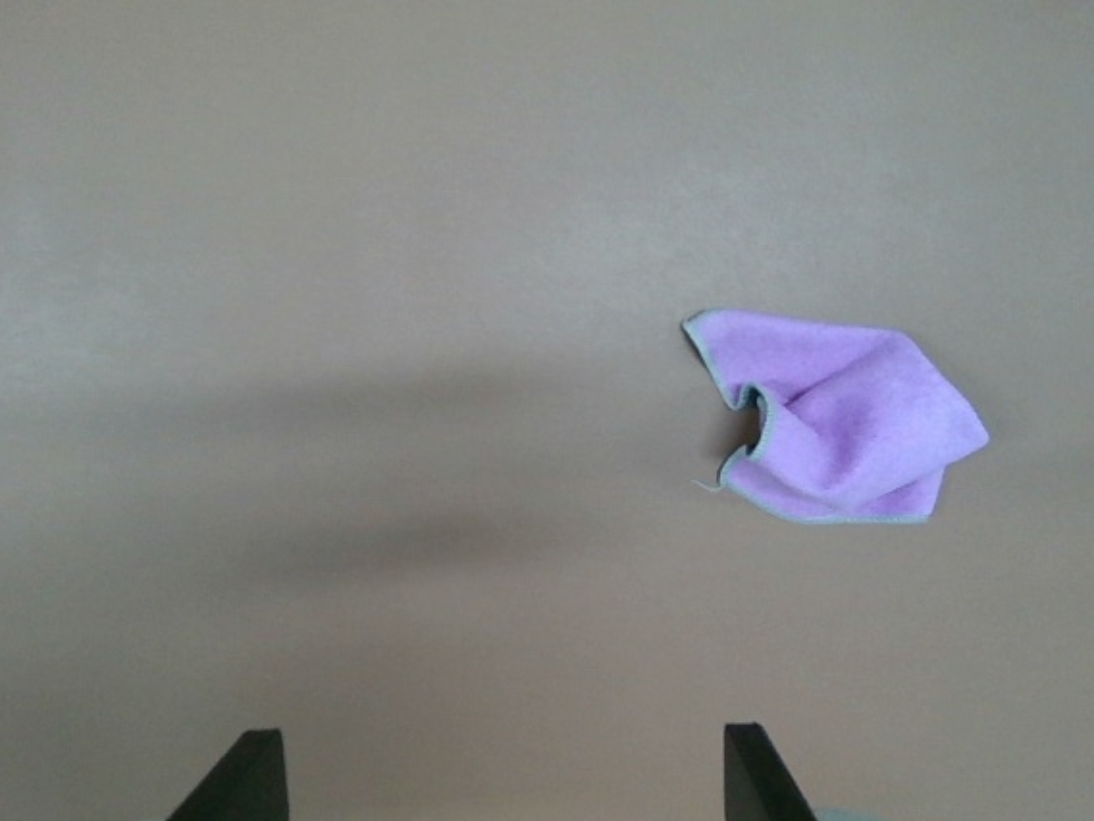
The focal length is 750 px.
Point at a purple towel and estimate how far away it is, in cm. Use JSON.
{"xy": [867, 424], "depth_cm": 46.3}
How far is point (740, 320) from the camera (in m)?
0.484
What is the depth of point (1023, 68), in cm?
45.6
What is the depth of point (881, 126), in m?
0.464
